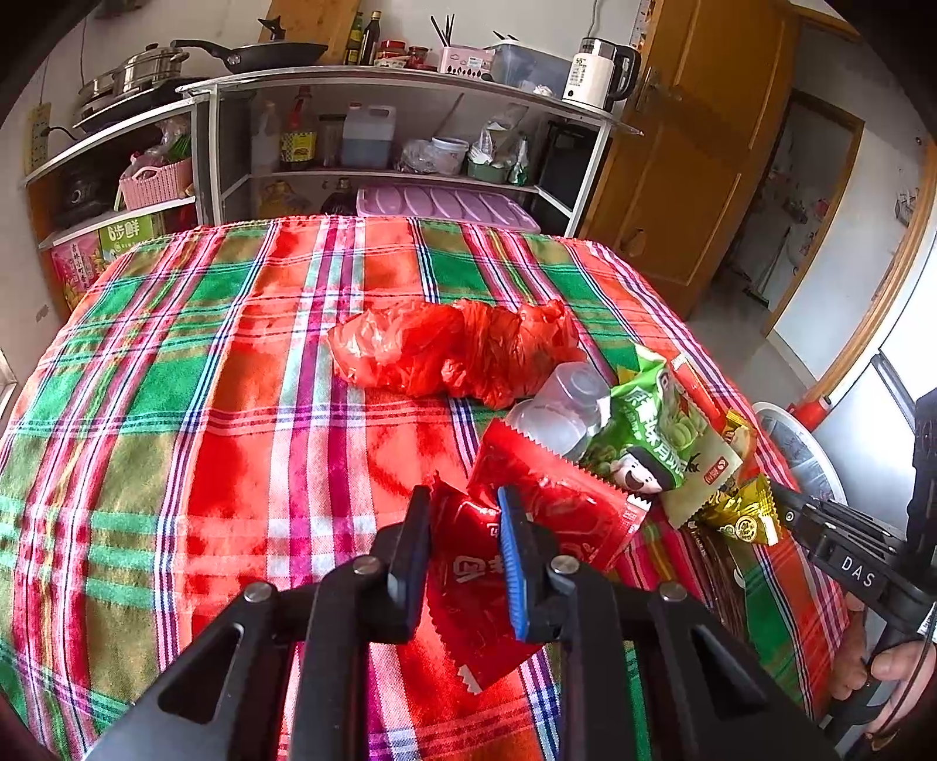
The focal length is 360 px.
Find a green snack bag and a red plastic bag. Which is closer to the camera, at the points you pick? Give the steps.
Green snack bag: pixel (642, 450), depth: about 12.8 cm
Red plastic bag: pixel (496, 355), depth: about 15.1 cm
Compare the depths: 12.8 < 15.1
Closer to the camera: green snack bag
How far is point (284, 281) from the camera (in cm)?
22.3
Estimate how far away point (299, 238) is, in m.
0.265
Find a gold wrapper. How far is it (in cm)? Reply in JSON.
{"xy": [743, 513], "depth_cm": 13.6}
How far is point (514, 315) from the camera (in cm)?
15.9
